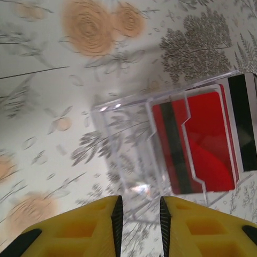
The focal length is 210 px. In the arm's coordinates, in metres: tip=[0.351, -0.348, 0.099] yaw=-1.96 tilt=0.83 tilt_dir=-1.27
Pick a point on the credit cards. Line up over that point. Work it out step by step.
Credit cards: at (203, 144)
Going straight down, the gripper lands at: (73, 179)
Offset right in the picture ~ 0.088 m
Offset up in the picture ~ 0.024 m
Picture right, in the arm's axes = (cos(yaw), sin(yaw)) = (cos(-1.96), sin(-1.96)) = (-0.379, -0.925)
Picture up, in the arm's axes = (-sin(yaw), cos(yaw)) = (0.925, -0.379)
Move = offset right * picture right + offset up * picture up = 0.088 * (-0.379, -0.925) + 0.024 * (0.925, -0.379) = (-0.011, -0.090) m
Goal = tip + move = (0.351, -0.348) + (-0.011, -0.090) = (0.340, -0.438) m
Length of the move = sqrt((-0.011)**2 + (-0.090)**2) = 0.091 m
Lined up to begin with (within 0.02 m)? 0.091 >= 0.02, so no
